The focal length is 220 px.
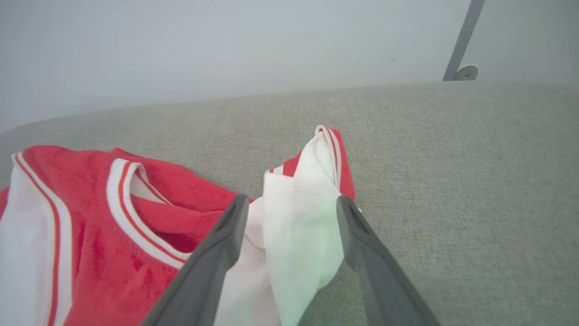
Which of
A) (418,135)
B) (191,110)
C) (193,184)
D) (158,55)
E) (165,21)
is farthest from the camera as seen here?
(158,55)

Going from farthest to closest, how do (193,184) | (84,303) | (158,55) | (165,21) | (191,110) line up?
(158,55) > (165,21) > (191,110) > (193,184) > (84,303)

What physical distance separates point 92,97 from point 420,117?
69.7 centimetres

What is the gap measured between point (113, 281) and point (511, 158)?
315 mm

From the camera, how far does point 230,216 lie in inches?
3.67

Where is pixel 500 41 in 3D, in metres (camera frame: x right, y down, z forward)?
(0.410, -0.234, 0.416)

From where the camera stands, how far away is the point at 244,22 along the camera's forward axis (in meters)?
0.380

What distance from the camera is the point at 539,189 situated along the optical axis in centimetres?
17.2

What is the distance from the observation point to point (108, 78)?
0.488 m

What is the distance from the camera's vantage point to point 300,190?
0.128 meters

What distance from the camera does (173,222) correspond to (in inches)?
5.39

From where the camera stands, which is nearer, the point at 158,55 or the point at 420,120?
the point at 420,120

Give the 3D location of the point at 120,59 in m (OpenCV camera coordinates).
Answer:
(-0.344, -0.210, 0.450)

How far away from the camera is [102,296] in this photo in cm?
12.3

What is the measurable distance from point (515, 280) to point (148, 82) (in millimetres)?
628

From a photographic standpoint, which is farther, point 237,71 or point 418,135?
point 237,71

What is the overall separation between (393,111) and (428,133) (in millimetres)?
46

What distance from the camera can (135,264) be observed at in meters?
0.131

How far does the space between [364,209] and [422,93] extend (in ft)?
0.600

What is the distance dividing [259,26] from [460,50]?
0.375m

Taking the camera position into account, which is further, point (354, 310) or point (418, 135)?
point (418, 135)

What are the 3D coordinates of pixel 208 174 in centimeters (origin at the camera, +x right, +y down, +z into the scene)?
(-8.2, 1.3, 23.0)

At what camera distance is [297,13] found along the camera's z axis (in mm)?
363
